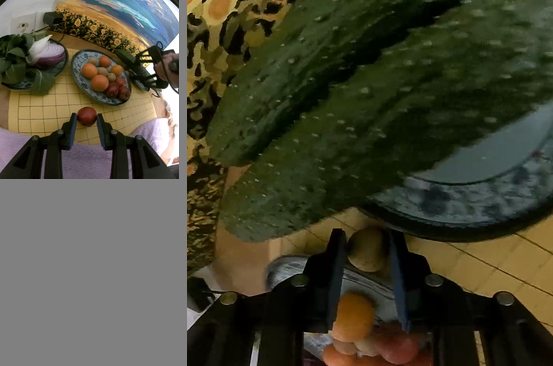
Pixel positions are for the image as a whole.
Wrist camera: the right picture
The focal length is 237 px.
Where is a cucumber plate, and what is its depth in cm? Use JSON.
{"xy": [503, 201], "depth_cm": 8.8}
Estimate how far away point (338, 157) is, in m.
0.063
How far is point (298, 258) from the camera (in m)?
0.151
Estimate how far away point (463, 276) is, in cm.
11.8
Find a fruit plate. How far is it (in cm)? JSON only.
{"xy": [279, 264], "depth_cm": 16.3}
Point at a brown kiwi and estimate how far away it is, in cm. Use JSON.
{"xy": [368, 252], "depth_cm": 11.4}
